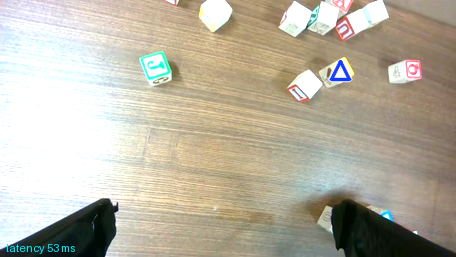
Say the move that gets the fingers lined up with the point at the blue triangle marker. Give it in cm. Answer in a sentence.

The sideways and vertical offset from the gripper's axis to the point at the blue triangle marker is 16.3 centimeters to the right and 0.2 centimeters up.

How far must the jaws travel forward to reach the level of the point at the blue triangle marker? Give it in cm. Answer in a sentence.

The approach depth from the fingertips to the point at the blue triangle marker is about 26.6 centimeters.

